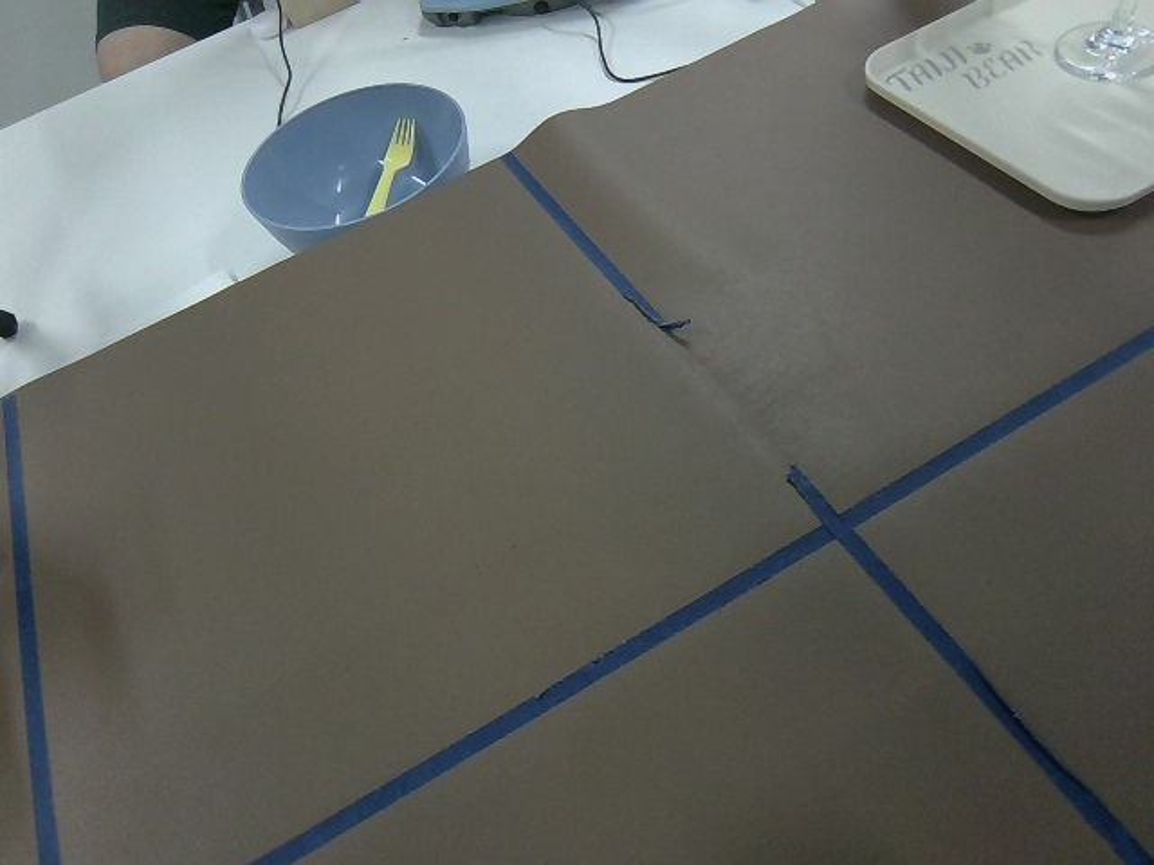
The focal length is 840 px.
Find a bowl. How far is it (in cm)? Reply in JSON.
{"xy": [311, 179], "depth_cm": 74.2}
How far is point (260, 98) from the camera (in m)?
0.972
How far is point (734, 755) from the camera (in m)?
0.358
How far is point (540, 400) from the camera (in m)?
0.494
